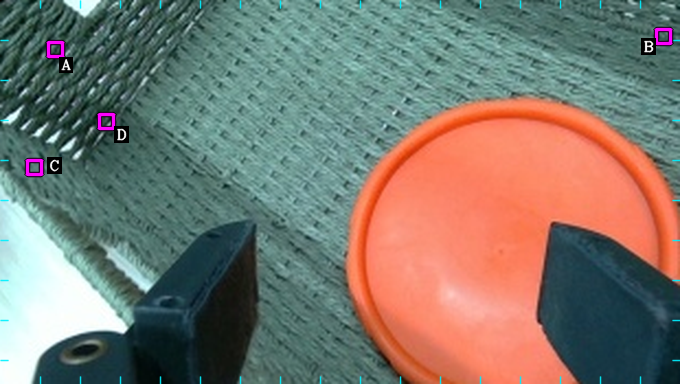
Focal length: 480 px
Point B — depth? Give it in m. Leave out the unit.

0.248

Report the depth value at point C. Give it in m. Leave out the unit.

0.252

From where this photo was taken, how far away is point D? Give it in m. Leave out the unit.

0.355

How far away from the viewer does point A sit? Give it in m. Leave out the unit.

0.307

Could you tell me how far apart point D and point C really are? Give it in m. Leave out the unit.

0.110

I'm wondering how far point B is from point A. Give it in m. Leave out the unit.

0.352

